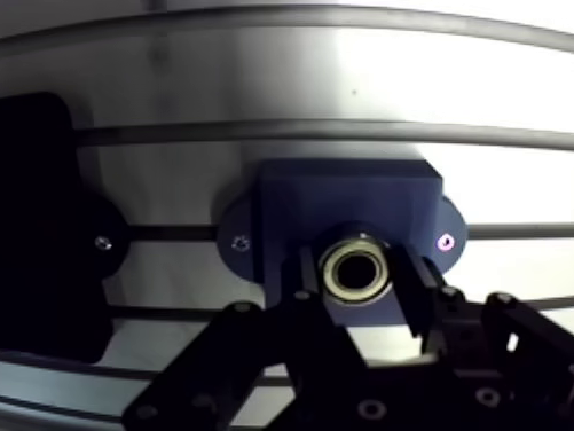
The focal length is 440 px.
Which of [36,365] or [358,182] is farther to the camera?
[36,365]

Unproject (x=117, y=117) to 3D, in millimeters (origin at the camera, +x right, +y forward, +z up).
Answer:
(-76, 185, 44)

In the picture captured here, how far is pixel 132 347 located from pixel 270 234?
12.4cm

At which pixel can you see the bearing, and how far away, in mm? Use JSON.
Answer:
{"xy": [358, 268], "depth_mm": 183}

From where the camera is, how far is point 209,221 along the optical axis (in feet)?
0.681

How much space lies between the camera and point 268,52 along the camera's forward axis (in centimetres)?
17.4

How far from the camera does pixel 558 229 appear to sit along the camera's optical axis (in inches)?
8.43

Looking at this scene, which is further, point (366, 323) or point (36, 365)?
point (36, 365)

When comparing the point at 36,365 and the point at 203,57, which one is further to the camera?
the point at 36,365

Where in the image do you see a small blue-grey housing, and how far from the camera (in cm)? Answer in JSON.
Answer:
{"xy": [346, 195], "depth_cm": 17.8}

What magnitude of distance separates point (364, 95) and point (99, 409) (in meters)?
0.266

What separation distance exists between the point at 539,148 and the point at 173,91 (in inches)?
6.93

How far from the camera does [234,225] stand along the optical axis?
19.8 centimetres

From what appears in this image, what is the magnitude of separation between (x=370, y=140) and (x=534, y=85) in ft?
0.279

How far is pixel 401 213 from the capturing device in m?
0.181

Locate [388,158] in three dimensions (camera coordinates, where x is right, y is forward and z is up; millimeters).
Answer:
(46, 193, 25)

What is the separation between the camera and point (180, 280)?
221 mm

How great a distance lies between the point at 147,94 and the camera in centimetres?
18.1

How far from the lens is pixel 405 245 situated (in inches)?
6.85
